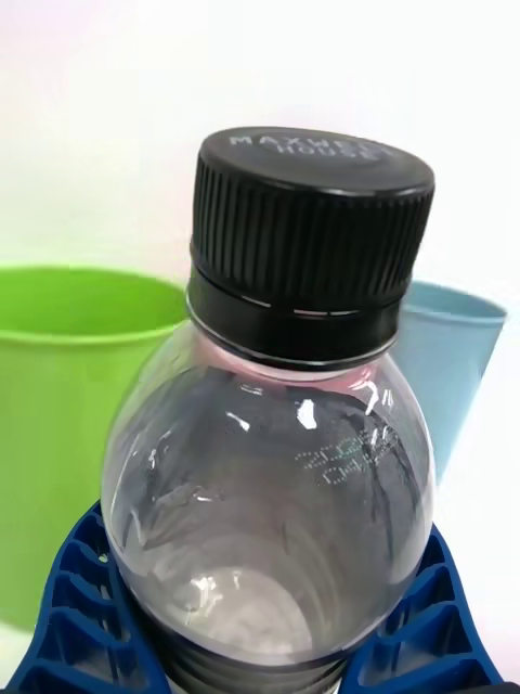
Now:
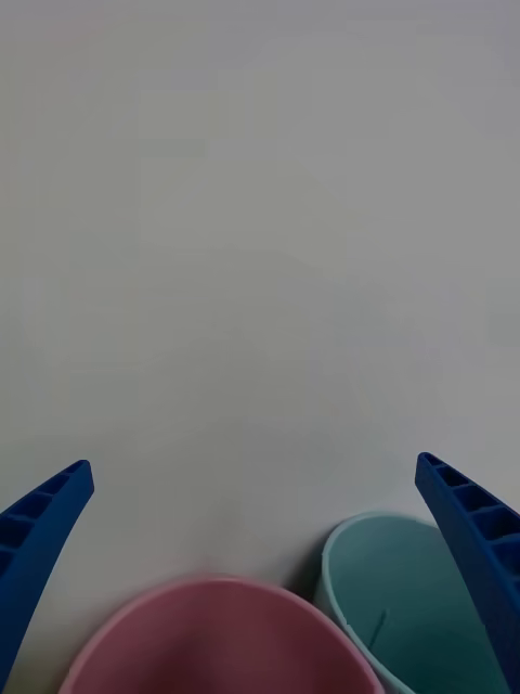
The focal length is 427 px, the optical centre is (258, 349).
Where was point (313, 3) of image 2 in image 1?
out of view
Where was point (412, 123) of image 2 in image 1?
out of view
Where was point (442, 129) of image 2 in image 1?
out of view
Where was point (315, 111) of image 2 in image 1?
out of view
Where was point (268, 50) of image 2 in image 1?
out of view
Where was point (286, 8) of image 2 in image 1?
out of view
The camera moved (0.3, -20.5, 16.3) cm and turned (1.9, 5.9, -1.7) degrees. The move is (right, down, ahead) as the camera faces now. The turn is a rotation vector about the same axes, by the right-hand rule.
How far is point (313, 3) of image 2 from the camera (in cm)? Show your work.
In image 1: out of view, so can't triangulate
Estimated depth ≈ 22.8 cm
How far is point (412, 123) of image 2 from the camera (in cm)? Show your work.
In image 1: out of view, so can't triangulate
Estimated depth ≈ 26.8 cm
